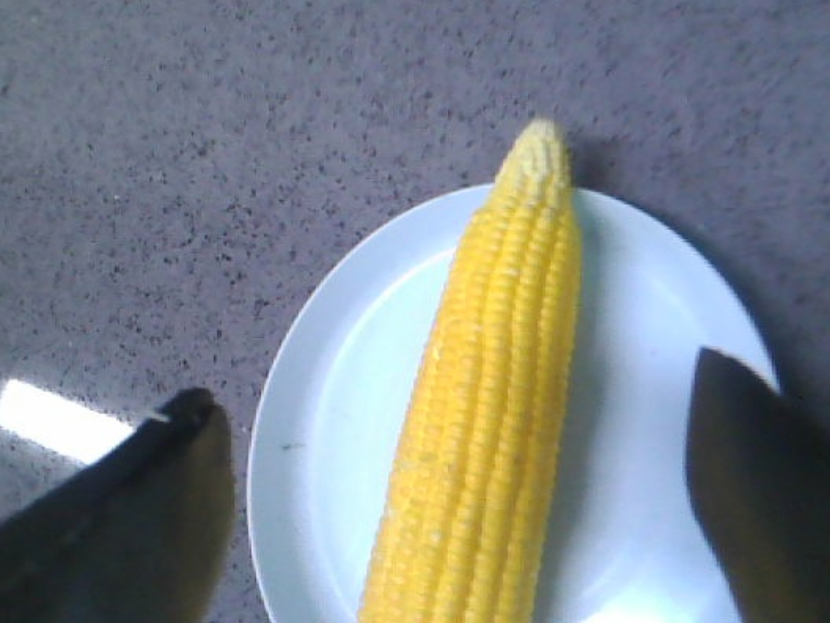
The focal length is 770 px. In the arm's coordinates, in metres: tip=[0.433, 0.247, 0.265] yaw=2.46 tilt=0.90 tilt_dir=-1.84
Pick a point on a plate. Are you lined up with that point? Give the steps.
Plate: at (629, 559)
Going straight down, the gripper lands at: (689, 514)
Gap right in the image ~ -0.019 m
Gap up in the image ~ -0.012 m
Image right, in the arm's axes = (cos(yaw), sin(yaw)) = (cos(2.46), sin(2.46)) = (-0.777, 0.630)
Image up, in the arm's axes = (-sin(yaw), cos(yaw)) = (-0.630, -0.777)
Move = gap right * image right + gap up * image up = -0.019 * (-0.777, 0.630) + (-0.012) * (-0.630, -0.777) = (0.022, -0.003) m
Goal = tip + move = (0.433, 0.247) + (0.022, -0.003) = (0.455, 0.244) m
Length of the move = sqrt(0.022**2 + (-0.003)**2) = 0.022 m
Lined up (within 0.02 m)? 0.022 >= 0.02, so no
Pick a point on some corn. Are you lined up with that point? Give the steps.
Corn: at (472, 477)
Going straight down, the gripper lands at: (689, 514)
Gap right in the image ~ -0.047 m
Gap up in the image ~ 0.008 m
Image right, in the arm's axes = (cos(yaw), sin(yaw)) = (cos(2.46), sin(2.46)) = (-0.777, 0.630)
Image up, in the arm's axes = (-sin(yaw), cos(yaw)) = (-0.630, -0.777)
Move = gap right * image right + gap up * image up = -0.047 * (-0.777, 0.630) + 0.008 * (-0.630, -0.777) = (0.031, -0.036) m
Goal = tip + move = (0.433, 0.247) + (0.031, -0.036) = (0.464, 0.211) m
Length of the move = sqrt(0.031**2 + (-0.036)**2) = 0.048 m
Lined up (within 0.02 m)? 0.048 >= 0.02, so no
